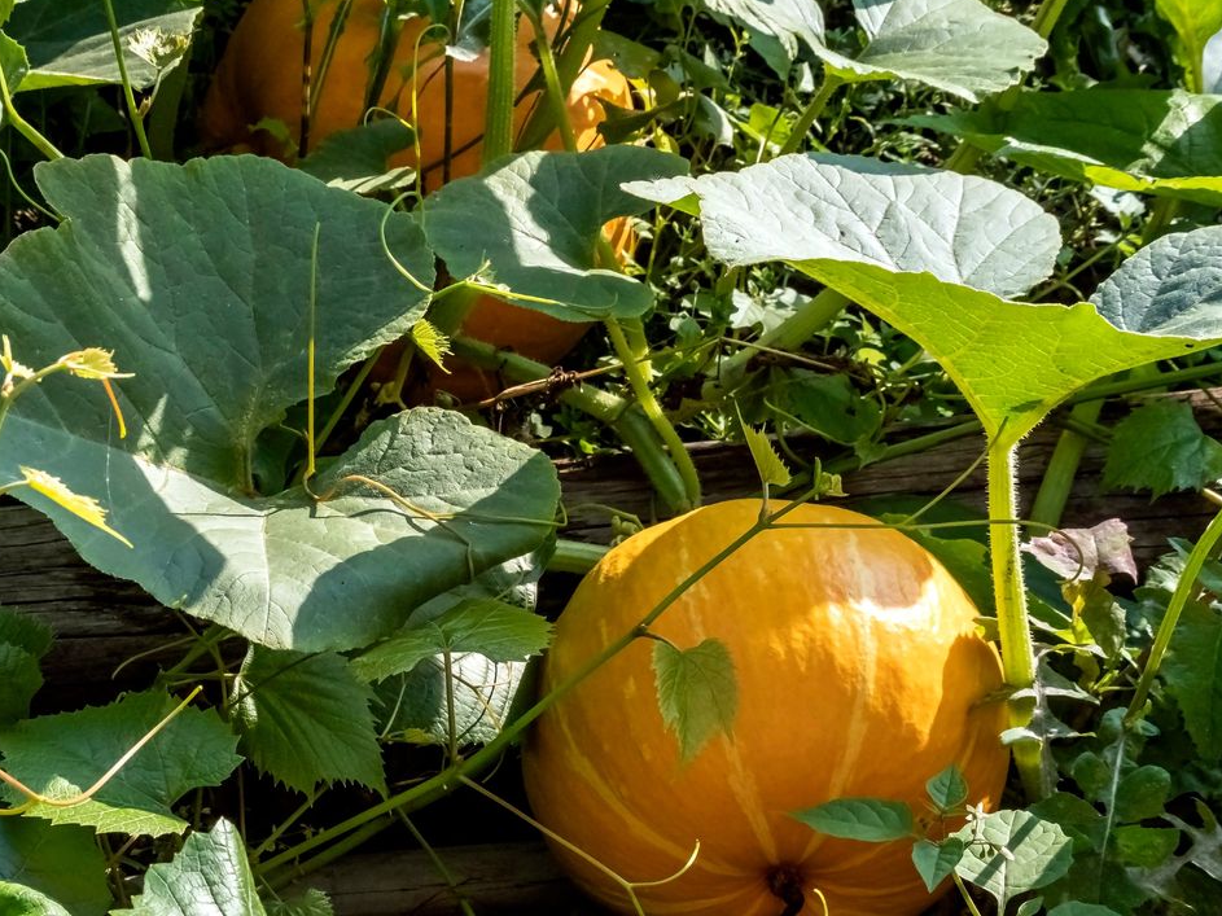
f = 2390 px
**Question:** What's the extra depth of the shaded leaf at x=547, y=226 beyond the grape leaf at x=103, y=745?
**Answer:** It's 0.20 m deeper.

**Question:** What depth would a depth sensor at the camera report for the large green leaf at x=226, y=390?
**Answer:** It's roughly 1.36 m from the lens.

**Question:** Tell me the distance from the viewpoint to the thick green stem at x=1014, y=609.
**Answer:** I'd estimate 1.34 m.

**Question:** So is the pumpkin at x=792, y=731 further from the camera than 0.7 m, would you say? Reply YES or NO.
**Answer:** YES

